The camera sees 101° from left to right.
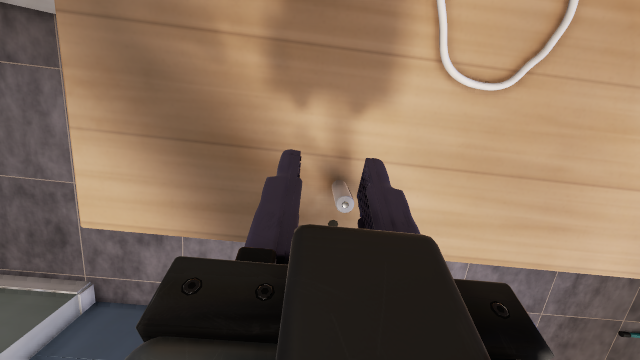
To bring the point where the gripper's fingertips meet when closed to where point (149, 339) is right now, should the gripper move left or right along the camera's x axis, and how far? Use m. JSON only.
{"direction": "left", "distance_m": 0.044}

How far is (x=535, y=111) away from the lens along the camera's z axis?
9.27 inches

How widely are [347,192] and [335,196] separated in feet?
0.033

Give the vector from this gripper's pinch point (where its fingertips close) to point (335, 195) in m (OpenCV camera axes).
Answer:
(0.006, 0.016, 0.055)

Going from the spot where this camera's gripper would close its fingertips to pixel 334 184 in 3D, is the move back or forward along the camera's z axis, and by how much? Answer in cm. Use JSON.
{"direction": "forward", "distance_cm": 8.0}

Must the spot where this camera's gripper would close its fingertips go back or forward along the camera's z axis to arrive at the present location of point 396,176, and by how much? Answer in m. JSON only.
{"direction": "forward", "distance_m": 0.089}

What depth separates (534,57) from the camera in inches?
8.68

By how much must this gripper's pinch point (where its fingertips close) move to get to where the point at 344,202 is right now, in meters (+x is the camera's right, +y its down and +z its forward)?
(0.012, 0.021, 0.041)

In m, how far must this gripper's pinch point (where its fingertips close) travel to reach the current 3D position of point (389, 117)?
0.107

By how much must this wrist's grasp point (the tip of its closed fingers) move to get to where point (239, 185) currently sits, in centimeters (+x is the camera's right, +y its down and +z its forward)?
(-8.1, 0.9, 8.8)

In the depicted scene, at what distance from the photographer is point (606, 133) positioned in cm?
24.2

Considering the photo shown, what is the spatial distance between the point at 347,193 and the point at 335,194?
0.040 ft

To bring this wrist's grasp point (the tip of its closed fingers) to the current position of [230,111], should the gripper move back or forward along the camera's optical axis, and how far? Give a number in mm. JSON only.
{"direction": "forward", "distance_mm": 71}

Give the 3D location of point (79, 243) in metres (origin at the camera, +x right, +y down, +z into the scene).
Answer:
(-1.118, 0.295, 1.224)

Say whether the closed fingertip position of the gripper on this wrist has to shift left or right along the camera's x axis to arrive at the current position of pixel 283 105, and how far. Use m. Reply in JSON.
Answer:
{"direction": "left", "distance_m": 0.038}

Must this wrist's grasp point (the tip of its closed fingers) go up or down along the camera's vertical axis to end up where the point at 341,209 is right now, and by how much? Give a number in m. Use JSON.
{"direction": "down", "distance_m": 0.026}

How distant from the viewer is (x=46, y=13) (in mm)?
989

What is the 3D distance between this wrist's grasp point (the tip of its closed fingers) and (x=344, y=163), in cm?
8.7

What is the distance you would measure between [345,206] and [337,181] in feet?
0.150

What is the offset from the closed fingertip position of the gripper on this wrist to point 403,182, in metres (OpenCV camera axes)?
(0.073, 0.006, 0.091)
